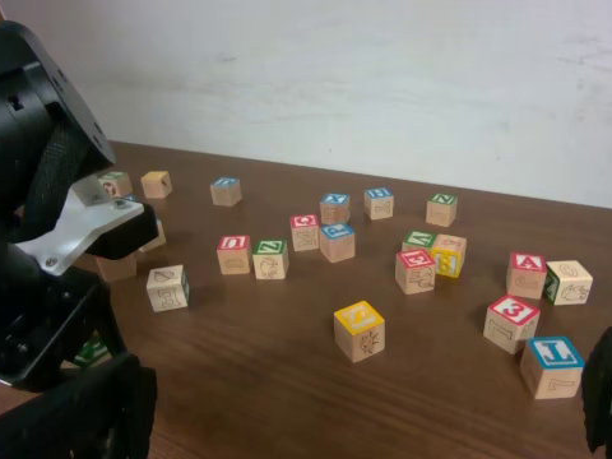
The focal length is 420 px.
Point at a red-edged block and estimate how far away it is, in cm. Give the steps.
Pixel: (511, 318)
Opposite edges: (499, 346), (521, 301)
Size in pixels = √((521 − 499)² + (346 − 301)²) = 50 px
Real size ≈ 4.0 cm
Distance = focal length × real size ÷ size in pixels = 420 × 4.0 ÷ 50 = 33.6 cm
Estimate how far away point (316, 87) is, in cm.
64.3
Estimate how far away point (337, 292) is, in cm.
40.8
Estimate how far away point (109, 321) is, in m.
0.261
